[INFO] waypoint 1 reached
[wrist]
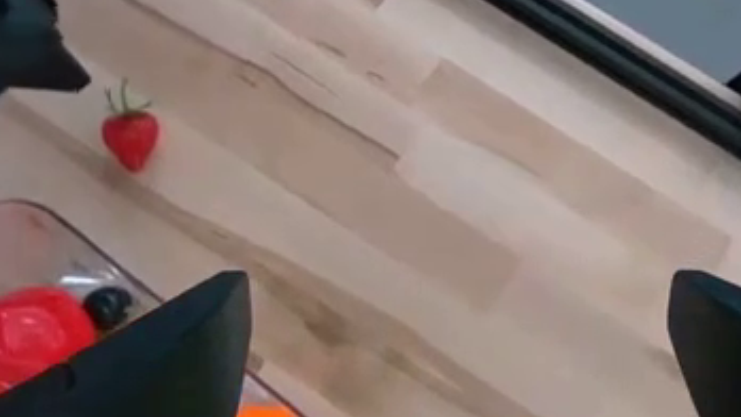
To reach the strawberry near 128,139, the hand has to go left.
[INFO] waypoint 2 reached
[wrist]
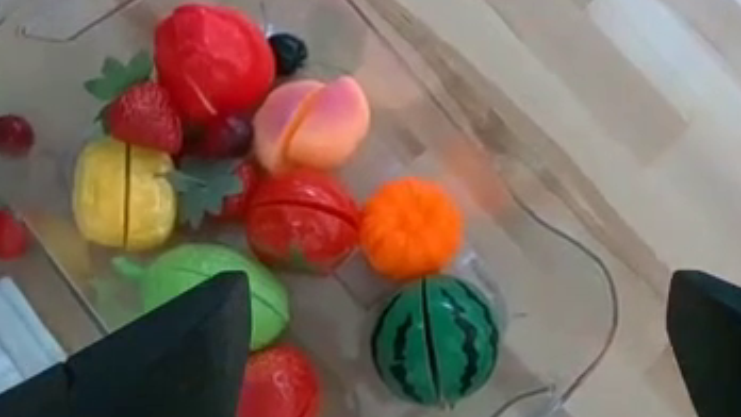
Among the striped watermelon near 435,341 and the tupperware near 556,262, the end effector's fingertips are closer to the striped watermelon.
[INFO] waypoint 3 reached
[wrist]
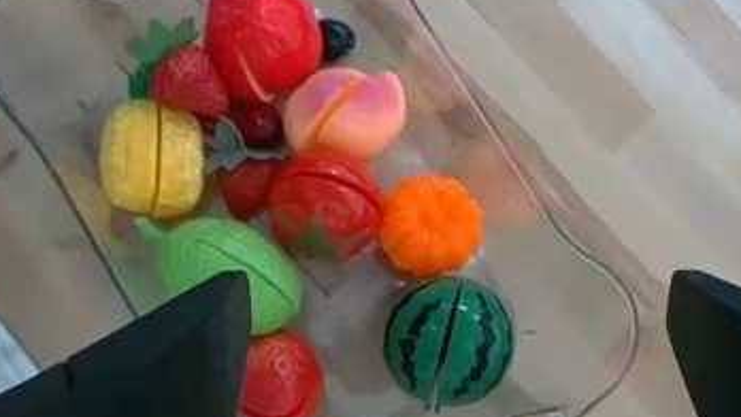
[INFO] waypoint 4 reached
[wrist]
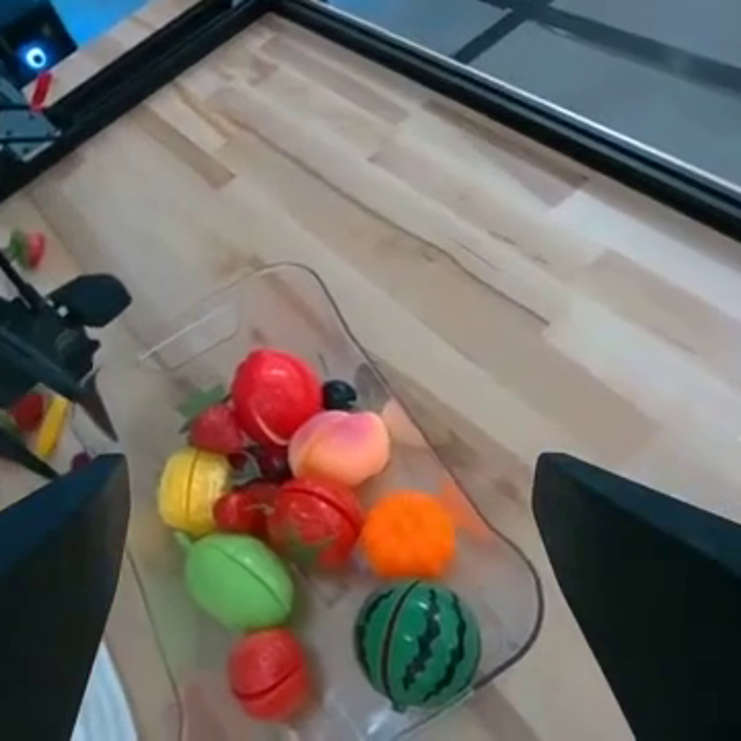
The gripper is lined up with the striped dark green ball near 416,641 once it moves 1.9 in to the right and 6.8 in down.
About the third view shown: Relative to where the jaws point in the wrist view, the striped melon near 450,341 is 4.5 in down.
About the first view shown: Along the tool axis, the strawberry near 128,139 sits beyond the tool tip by 11.1 in.
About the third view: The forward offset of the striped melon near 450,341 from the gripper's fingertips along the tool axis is 6.5 in.
